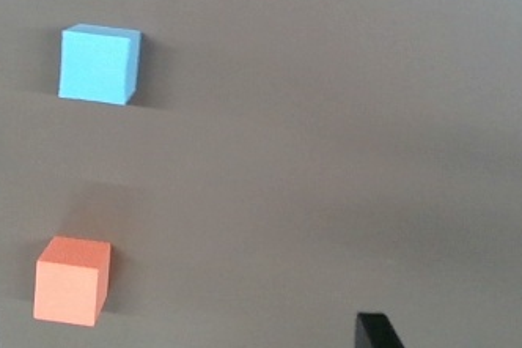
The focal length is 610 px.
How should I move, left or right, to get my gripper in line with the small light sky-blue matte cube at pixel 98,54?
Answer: I'm going with left.
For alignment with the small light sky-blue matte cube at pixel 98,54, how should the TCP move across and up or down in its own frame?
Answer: The alignment correction needed for the small light sky-blue matte cube at pixel 98,54 in the end effector's frame is 94 mm to the left and 61 mm up.
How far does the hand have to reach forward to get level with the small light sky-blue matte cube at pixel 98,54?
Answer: The small light sky-blue matte cube at pixel 98,54: 379 mm.
